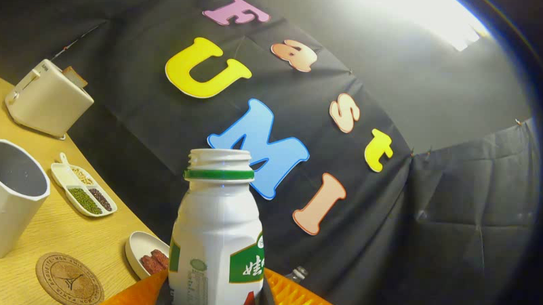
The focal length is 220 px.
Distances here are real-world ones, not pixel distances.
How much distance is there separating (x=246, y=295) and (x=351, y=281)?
879mm

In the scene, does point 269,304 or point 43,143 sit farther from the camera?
point 43,143

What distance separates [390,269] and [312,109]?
85.4 centimetres

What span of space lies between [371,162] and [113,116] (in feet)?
3.88

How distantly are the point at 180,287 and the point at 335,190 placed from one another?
93.2cm

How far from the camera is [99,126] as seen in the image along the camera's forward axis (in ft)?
2.24

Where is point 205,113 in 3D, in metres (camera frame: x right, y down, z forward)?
(-0.251, -0.180, 0.832)

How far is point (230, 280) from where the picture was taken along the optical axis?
0.09m

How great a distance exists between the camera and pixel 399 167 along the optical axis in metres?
1.10

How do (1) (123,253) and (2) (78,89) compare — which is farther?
(2) (78,89)

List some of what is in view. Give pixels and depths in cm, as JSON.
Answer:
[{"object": "cream toaster", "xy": [49, 99], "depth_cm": 32.3}]

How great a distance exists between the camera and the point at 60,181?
0.939 feet

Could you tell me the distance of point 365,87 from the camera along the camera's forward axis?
114.4 centimetres

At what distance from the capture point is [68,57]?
679 mm

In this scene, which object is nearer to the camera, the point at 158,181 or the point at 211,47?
the point at 158,181

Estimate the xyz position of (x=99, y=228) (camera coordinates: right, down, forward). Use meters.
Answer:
(-0.322, 0.160, 0.306)

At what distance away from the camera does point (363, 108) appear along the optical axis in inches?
43.29

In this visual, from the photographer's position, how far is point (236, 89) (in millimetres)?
901
